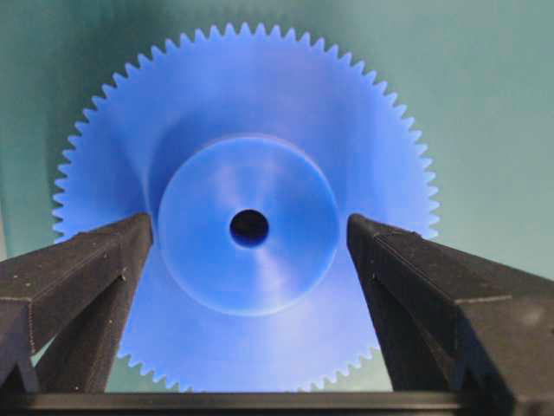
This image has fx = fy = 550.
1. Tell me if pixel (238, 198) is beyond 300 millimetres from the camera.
no
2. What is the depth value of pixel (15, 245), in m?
Approximately 0.161 metres.
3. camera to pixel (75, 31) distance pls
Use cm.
Approximately 15.8 centimetres.
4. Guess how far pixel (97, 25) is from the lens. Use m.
Around 0.158 metres.
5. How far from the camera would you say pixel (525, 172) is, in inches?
Its depth is about 7.0 inches.
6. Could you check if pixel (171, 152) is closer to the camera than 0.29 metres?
yes
